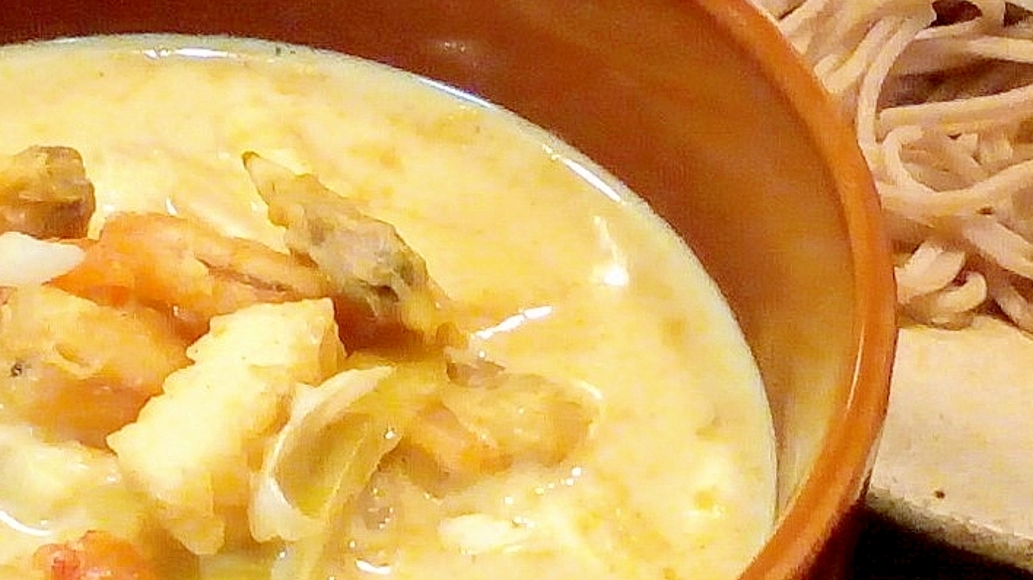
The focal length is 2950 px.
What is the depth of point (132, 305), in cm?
32.4
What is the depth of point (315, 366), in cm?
31.0
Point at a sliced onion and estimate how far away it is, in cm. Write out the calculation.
Position in the image: (317, 458)
Opposite edges: (272, 539), (372, 366)
Size in pixels = √((372 − 272)² + (539 − 366)²) = 200 px
Real size ≈ 2.1 cm
Depth = focal length × real size / size in pixels = 2950 × 2.1 / 200 = 31.0 cm
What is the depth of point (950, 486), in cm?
36.8
